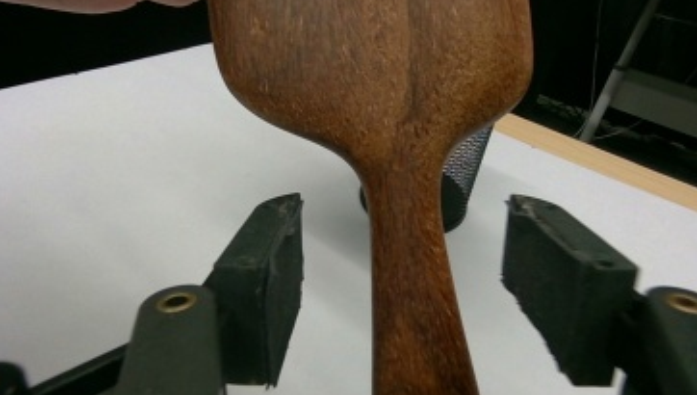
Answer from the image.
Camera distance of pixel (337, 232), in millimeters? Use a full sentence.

Relative to the camera, pixel (337, 232) sits at a depth of 289 millimeters.

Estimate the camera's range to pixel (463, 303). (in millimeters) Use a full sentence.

The distance between the lens and pixel (463, 303) is 249 millimeters.

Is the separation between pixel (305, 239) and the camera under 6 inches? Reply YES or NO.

NO

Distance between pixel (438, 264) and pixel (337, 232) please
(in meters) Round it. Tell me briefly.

Straight-line distance, pixel (438, 264) to pixel (337, 232): 0.20 meters.

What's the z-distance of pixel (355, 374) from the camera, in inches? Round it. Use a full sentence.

Pixel (355, 374) lies at roughly 8 inches from the camera.

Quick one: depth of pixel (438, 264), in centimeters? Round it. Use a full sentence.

Seen from the camera, pixel (438, 264) lies at a depth of 9 centimeters.

